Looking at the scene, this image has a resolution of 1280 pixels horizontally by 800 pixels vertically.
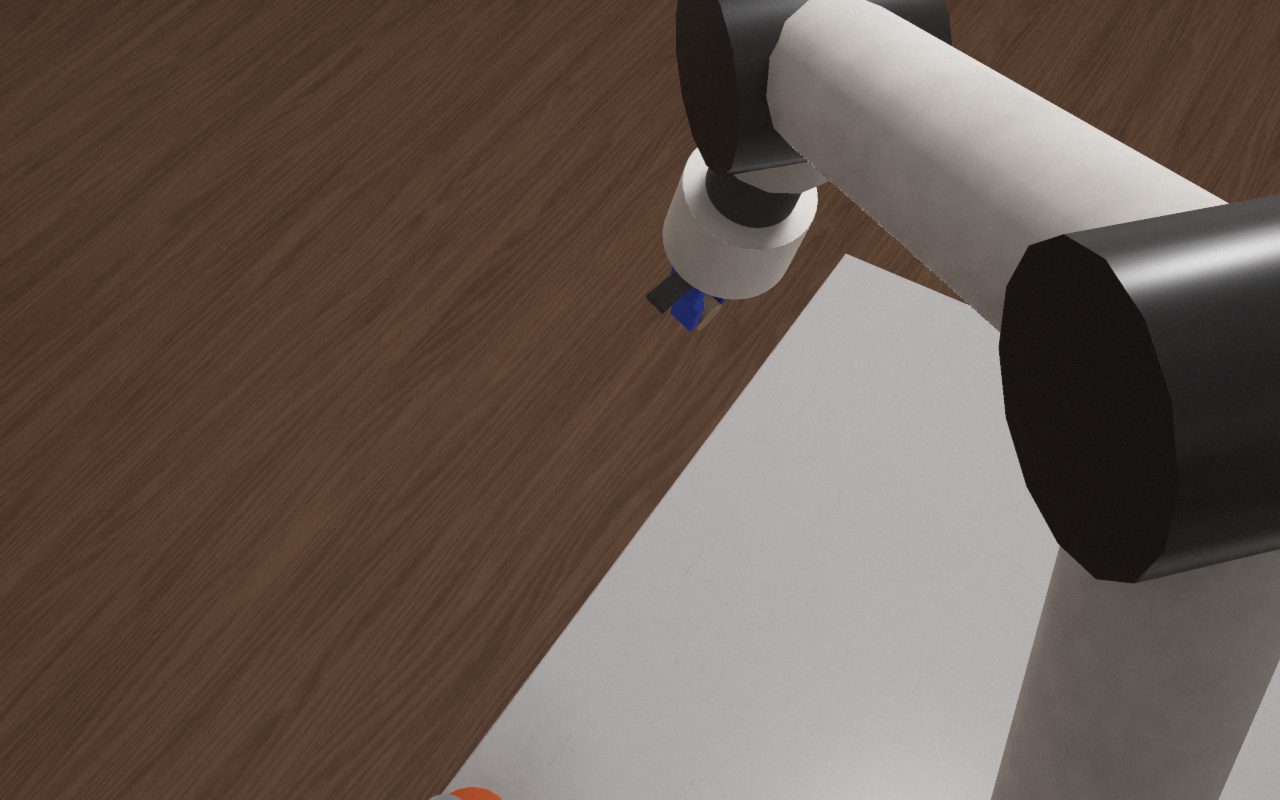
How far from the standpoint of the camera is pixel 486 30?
3076 millimetres

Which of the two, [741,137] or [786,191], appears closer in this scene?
[741,137]

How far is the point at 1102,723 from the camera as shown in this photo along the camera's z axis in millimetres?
590

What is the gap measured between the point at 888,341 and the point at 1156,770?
3.507 ft

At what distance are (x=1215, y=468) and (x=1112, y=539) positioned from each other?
0.165 ft

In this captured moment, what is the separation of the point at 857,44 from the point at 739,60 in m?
0.08

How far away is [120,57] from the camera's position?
9.796 ft

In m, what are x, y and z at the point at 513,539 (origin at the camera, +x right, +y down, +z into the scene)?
(-0.174, 0.192, 2.322)

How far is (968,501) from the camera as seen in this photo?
4.980 feet

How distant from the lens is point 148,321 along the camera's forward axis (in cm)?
256.7

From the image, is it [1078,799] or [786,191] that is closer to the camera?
[1078,799]

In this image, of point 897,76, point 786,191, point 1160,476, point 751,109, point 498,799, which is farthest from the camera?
point 498,799

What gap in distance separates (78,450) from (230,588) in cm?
34.2

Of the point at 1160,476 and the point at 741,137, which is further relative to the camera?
the point at 741,137

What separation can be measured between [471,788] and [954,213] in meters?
0.76

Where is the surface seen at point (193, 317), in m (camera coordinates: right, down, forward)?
(-0.683, -0.126, 2.576)

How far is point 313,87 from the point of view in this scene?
2950 millimetres

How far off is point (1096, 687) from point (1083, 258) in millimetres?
173

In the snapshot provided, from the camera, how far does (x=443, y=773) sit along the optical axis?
2083 mm

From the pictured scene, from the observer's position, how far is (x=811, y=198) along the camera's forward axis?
1.02 m

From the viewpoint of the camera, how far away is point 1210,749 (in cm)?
58.9

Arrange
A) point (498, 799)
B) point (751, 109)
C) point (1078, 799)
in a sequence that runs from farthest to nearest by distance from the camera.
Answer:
point (498, 799)
point (751, 109)
point (1078, 799)

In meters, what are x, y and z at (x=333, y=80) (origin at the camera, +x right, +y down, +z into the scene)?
(-0.540, -0.562, 2.965)
